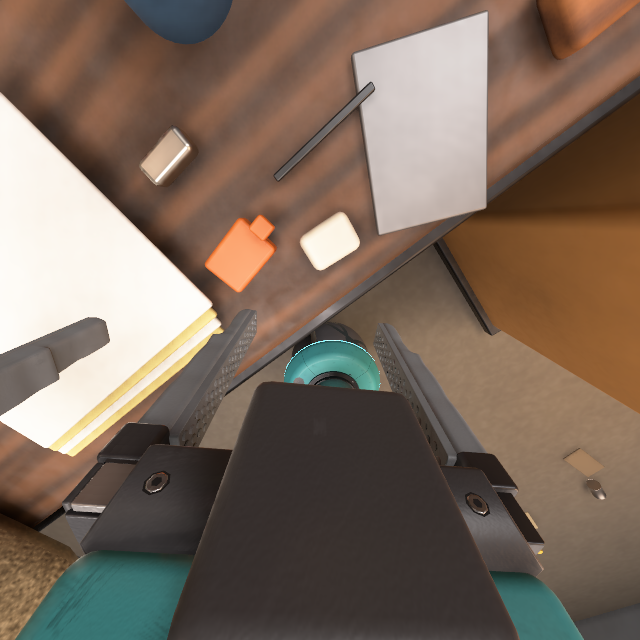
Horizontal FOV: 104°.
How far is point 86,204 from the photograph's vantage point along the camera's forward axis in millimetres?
241

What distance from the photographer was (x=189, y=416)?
3.10 inches

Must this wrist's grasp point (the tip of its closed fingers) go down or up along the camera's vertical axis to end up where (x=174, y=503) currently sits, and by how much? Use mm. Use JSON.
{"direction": "down", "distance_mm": 30}

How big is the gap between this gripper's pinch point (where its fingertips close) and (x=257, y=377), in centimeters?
124.8

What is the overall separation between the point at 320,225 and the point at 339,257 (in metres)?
0.040

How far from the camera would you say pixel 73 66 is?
227 millimetres

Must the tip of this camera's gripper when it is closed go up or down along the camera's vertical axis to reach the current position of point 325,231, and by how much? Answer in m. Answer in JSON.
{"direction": "up", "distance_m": 0.100}

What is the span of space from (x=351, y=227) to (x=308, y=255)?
2.19 inches

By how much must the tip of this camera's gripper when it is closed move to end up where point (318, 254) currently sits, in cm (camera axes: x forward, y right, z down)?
(10.6, 0.0, -7.8)

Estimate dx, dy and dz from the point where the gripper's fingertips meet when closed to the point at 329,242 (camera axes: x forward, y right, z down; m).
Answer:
(0.101, 0.013, -0.090)

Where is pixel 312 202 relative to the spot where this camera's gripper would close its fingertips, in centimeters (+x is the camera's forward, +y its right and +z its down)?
(10.2, -0.6, -13.4)

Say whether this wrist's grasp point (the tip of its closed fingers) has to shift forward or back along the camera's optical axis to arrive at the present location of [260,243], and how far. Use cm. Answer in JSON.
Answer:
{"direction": "forward", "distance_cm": 9.7}

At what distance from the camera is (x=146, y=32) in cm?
21.8

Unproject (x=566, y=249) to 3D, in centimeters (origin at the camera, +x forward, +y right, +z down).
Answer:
(49.5, 49.4, -14.1)

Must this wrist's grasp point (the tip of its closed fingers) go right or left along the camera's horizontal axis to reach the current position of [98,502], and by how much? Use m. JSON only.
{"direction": "left", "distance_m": 0.045}

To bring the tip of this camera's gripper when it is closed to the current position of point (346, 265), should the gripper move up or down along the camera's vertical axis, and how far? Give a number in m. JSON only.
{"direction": "up", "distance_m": 0.070}

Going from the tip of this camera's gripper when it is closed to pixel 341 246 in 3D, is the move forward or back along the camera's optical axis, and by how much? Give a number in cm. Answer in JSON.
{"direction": "forward", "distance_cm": 10.3}

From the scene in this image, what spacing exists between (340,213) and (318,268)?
6.2 cm

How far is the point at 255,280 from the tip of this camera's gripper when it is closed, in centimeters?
16.3

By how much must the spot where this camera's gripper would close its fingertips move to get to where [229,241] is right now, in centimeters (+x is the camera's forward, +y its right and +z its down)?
(9.6, -9.5, -8.9)
